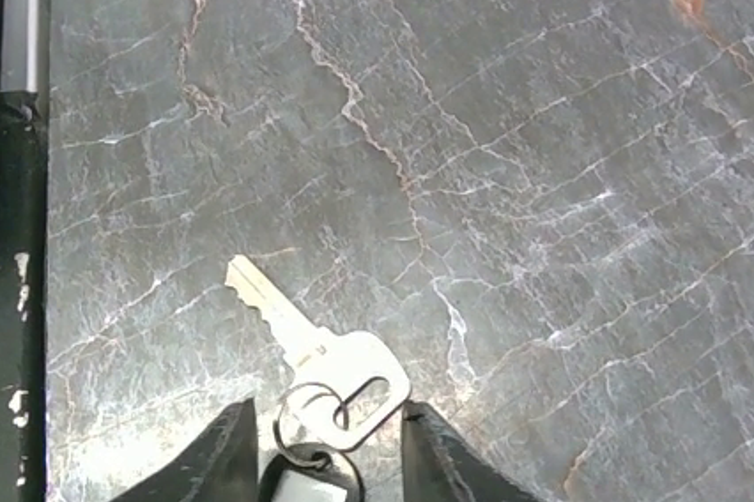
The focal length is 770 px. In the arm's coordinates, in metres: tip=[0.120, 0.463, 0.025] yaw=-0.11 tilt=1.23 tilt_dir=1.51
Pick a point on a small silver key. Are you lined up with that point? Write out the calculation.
Small silver key: at (342, 363)
Spot straight below the gripper: (337, 434)
Offset right in the picture: about 0.000 m
Offset up in the picture: about 0.016 m
Picture right, in the arm's axes = (cos(yaw), sin(yaw)) = (cos(-0.11), sin(-0.11)) = (0.994, -0.110)
Picture up, in the arm's axes = (-sin(yaw), cos(yaw)) = (0.110, 0.994)
Move = offset right * picture right + offset up * picture up = 0.000 * (0.994, -0.110) + 0.016 * (0.110, 0.994) = (0.002, 0.016) m
New position = tip + move = (0.120, 0.463) + (0.002, 0.016) = (0.122, 0.479) m
Length of the move = sqrt(0.002^2 + 0.016^2) = 0.016 m
Lined up (within 0.02 m)? 0.016 < 0.02, so yes
